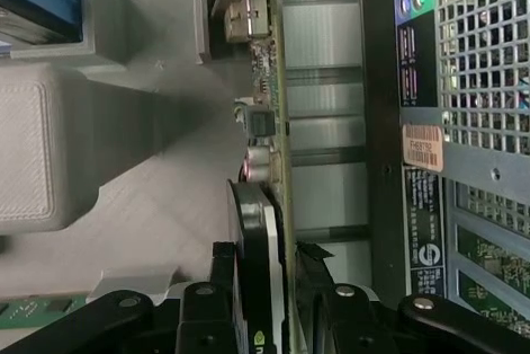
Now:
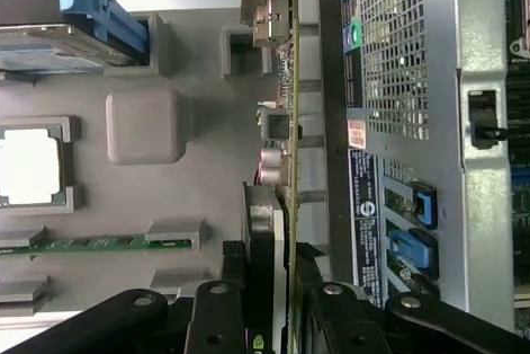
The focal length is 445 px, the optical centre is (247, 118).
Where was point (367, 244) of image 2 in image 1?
hidden
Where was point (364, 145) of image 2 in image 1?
[438, 165]
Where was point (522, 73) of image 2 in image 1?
out of view
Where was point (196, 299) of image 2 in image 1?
on the gripper
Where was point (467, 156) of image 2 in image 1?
out of view
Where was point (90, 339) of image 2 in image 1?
on the gripper
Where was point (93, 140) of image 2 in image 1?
hidden
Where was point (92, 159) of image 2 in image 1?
hidden
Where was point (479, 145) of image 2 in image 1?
out of view
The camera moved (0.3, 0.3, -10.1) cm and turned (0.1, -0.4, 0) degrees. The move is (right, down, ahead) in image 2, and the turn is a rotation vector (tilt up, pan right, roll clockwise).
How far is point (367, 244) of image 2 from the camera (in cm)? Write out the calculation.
In image 1: hidden, so can't triangulate
Estimated depth ≈ 30.5 cm
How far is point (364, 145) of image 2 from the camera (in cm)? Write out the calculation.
In image 1: (438, 165)
Lens distortion: small
Without the rotation = (438, 165) rotated by (-0.1, 0.4, 0) degrees = (442, 166)
Disparity in x = 442 - 364 = 78 px
Pixels from centre = 442 - 247 = 195 px
Depth = (focal length · move right - pixels from centre · move ahead) / disparity = (445 · 0.3 - 195 · (-10.1)) / 78 = (133.5 - (-1969.5)) / 78 = 2103 / 78 = 27.0 cm
